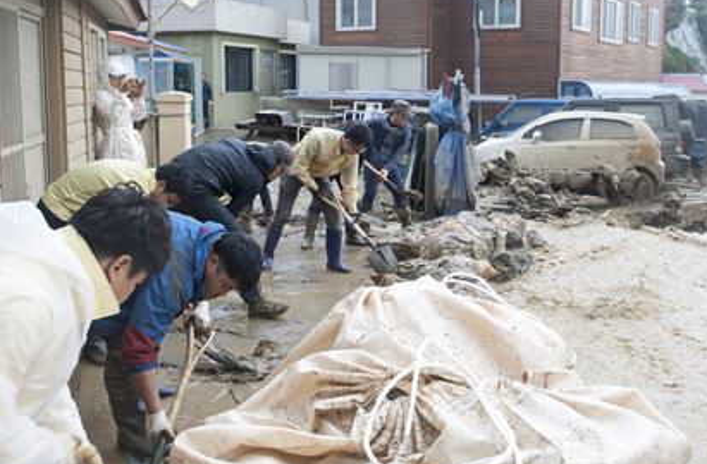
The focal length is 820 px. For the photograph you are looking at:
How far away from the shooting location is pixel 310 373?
258 centimetres

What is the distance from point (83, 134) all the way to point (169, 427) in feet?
16.5

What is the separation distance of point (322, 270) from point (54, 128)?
106 inches

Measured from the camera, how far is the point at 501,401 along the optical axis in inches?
93.1

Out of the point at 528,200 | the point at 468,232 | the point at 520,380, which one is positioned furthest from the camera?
the point at 528,200

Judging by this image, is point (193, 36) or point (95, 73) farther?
point (193, 36)

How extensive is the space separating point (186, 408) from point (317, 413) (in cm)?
203

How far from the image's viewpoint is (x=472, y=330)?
3.06 meters

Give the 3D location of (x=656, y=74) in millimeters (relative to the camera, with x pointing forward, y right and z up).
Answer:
(30720, 11488, 5971)

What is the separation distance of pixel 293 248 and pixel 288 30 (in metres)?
18.4

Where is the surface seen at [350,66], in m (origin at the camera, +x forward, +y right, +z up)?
(22.48, -0.10, 4.61)

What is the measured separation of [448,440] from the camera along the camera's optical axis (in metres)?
2.21

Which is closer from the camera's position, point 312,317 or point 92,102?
point 312,317

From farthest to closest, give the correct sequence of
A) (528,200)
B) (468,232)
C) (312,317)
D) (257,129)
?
(257,129)
(528,200)
(468,232)
(312,317)

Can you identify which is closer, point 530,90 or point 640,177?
point 640,177

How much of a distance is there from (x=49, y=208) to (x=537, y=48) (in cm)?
1923

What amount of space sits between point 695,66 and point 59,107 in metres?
41.0

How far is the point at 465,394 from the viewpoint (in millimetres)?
2430

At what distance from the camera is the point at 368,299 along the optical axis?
320cm

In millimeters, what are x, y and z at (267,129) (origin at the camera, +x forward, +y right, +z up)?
(19850, -2097, 2498)

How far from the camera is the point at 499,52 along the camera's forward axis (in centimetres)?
2244

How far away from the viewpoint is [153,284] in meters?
3.22

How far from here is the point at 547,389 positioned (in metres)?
2.65
